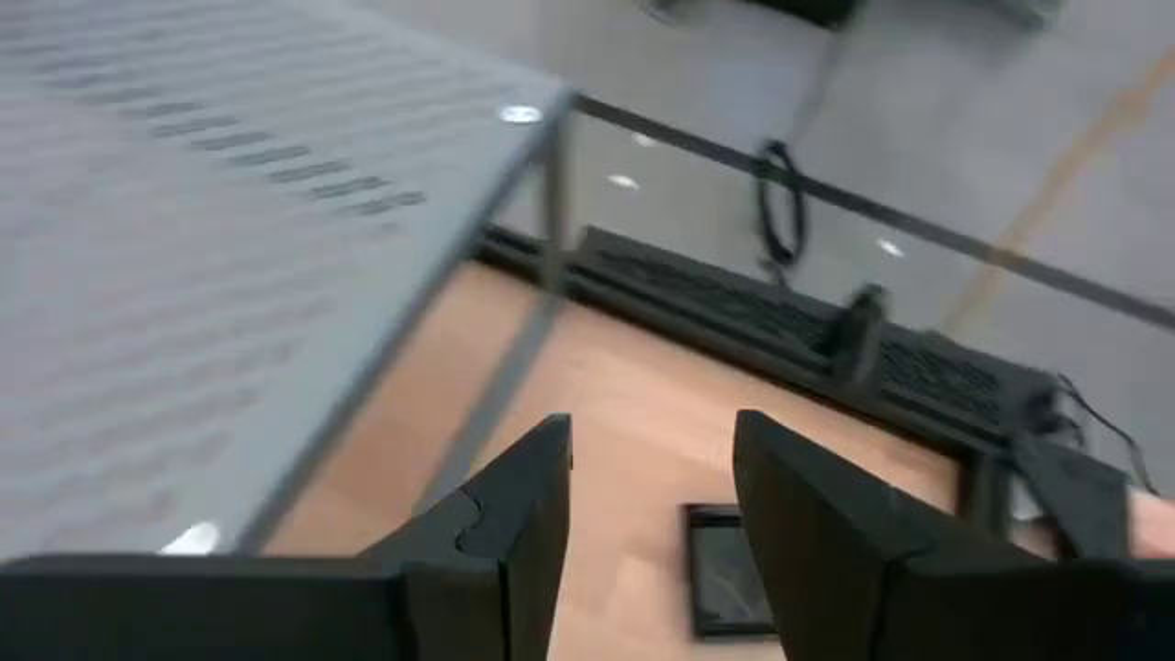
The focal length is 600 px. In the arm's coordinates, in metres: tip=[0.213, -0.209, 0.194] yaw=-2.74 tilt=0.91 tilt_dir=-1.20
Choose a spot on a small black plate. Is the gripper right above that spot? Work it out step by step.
Small black plate: pixel (727, 599)
Going straight down, the gripper lands at: (593, 596)
Error right in the image ≈ 0.065 m
Error up in the image ≈ -0.001 m
Image right, in the arm's axes = (cos(yaw), sin(yaw)) = (cos(-2.74), sin(-2.74)) = (-0.920, -0.391)
Image up, in the arm's axes = (-sin(yaw), cos(yaw)) = (0.391, -0.920)
Move = error right × image right + error up × image up = 0.065 × (-0.920, -0.391) + (-0.001) × (0.391, -0.920) = (-0.060, -0.024) m
New position = tip + move = (0.213, -0.209) + (-0.060, -0.024) = (0.153, -0.233) m
Length of the move = √((-0.060)² + (-0.024)²) = 0.065 m
Lined up (within 0.02 m)? 0.065 ≥ 0.02, so no
